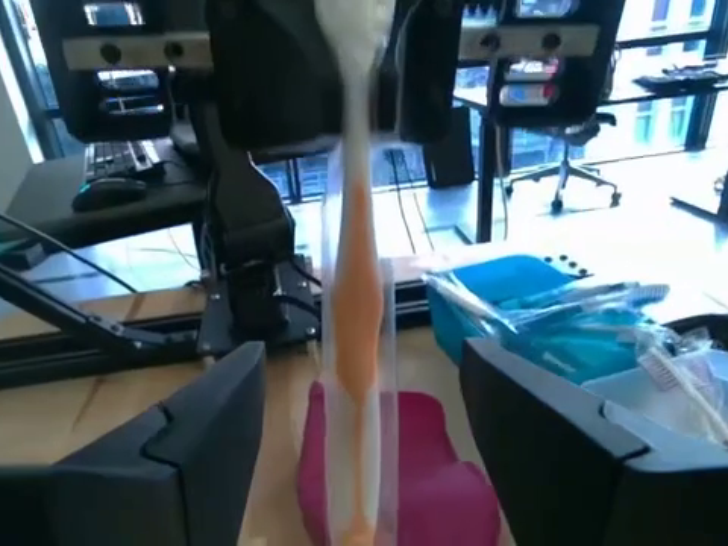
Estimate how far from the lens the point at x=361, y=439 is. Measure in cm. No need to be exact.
12 cm from the camera.
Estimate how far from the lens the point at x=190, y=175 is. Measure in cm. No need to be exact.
91 cm from the camera.
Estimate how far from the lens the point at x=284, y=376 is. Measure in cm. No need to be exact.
47 cm from the camera.
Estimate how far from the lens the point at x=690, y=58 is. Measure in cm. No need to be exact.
363 cm from the camera.
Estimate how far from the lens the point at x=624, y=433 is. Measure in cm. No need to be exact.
7 cm from the camera.
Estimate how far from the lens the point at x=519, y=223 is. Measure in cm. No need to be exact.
302 cm from the camera.
